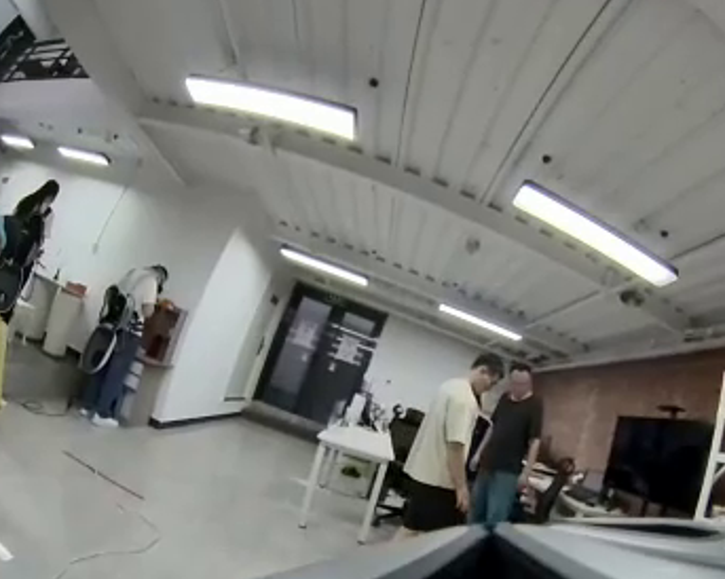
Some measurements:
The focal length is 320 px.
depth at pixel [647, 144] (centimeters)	129.4
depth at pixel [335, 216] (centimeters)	391.5
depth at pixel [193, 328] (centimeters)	369.3
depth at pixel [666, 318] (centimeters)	212.3
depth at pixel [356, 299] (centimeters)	525.3
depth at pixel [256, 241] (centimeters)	446.8
